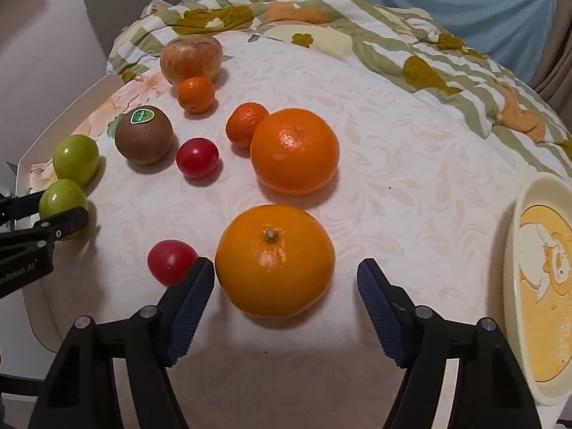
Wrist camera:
Would the orange at 275,256 lead if the apple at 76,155 and the orange at 275,256 got reeled in toward the camera together? Format: JSON
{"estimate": "yes"}

Which way should the apple slide to get closer to the centre of the photo, left or right? Format: JSON
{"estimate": "right"}

In the camera image, the orange at 275,256 is absent from which side of the apple: left or right? Format: JSON
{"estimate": "left"}

Suppose the orange at 275,256 is pushed on its right side, camera view. Does it slide toward the red tomato at 169,261? Format: JSON
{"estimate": "yes"}

Would it be incorrect to say the orange at 275,256 sits farther from the lens than the apple? Format: JSON
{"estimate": "yes"}

With pixel rows counted downward from the top edge, which has the larger row number, the apple or the red tomato at 169,261? Format: JSON
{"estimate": "the red tomato"}

